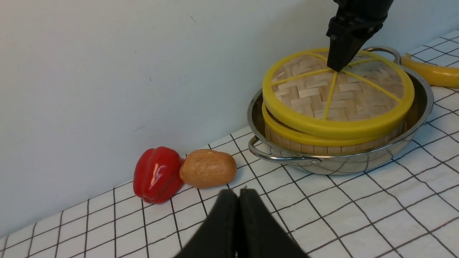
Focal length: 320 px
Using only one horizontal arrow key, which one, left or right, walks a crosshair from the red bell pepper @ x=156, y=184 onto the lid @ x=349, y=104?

right

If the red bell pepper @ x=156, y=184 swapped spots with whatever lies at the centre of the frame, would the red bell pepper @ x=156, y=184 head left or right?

right

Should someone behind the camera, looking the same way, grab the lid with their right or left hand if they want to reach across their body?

left

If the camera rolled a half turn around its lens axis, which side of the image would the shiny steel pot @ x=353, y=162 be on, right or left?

left

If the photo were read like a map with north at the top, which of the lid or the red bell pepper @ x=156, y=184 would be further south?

the red bell pepper

